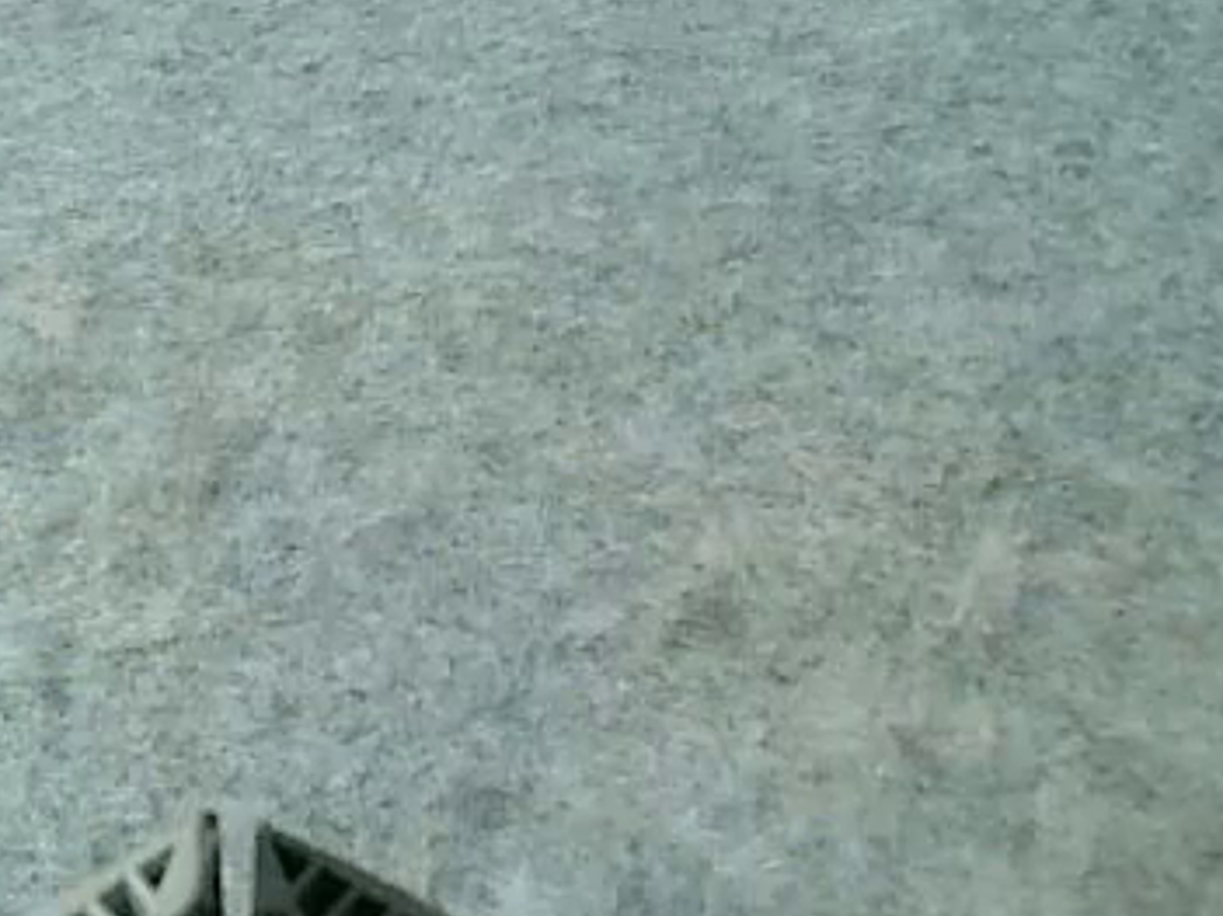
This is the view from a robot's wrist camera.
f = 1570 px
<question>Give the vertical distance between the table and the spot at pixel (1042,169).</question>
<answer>about 0 mm</answer>
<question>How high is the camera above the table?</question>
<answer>about 188 mm</answer>
